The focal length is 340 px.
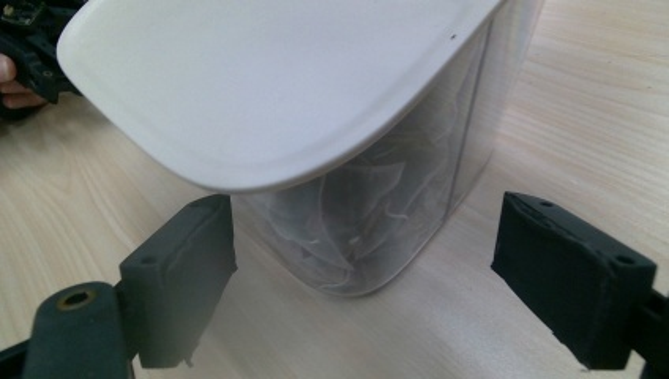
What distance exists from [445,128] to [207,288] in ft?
0.285

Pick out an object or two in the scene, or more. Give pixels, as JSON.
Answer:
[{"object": "clear wall", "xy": [474, 119]}, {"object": "white lid", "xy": [261, 87]}]

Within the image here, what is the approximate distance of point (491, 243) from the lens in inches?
6.93

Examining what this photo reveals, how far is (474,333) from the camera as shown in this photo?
0.152m

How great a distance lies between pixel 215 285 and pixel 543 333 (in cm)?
14.2

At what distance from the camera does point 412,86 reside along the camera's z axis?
0.270 feet

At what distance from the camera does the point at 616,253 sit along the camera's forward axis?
66 millimetres

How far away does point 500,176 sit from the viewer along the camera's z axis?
199 mm

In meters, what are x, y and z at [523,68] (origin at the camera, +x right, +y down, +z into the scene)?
(0.139, -0.088, 0.251)

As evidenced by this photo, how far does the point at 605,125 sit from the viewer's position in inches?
8.20

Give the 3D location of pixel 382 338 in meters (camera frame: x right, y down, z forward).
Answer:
(0.022, 0.069, 0.157)

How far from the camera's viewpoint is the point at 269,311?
0.571ft

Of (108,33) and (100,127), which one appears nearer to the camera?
(108,33)

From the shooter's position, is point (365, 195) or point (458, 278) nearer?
point (365, 195)

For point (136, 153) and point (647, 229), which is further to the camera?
point (136, 153)

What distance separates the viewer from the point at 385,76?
0.087m

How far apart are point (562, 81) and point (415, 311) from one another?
0.194 metres

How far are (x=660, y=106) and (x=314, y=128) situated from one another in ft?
0.801
